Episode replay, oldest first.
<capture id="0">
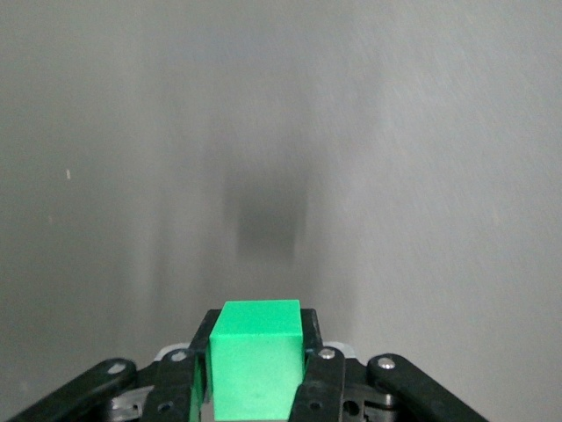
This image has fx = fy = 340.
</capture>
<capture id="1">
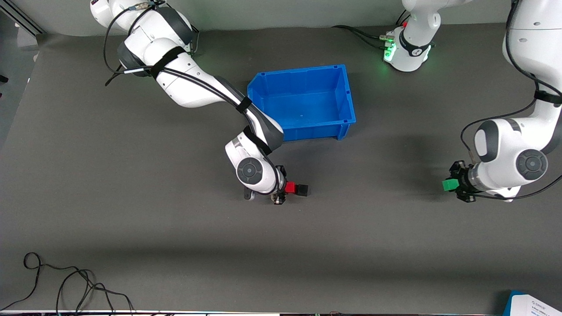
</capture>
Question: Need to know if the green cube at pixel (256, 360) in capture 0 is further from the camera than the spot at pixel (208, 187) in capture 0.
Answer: no

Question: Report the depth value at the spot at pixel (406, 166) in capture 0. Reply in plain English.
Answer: Looks like 7.8 inches.

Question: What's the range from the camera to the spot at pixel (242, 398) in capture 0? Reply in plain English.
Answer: Maybe 4.8 inches.

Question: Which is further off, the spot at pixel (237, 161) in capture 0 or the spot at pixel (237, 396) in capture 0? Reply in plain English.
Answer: The spot at pixel (237, 161) in capture 0 is more distant.

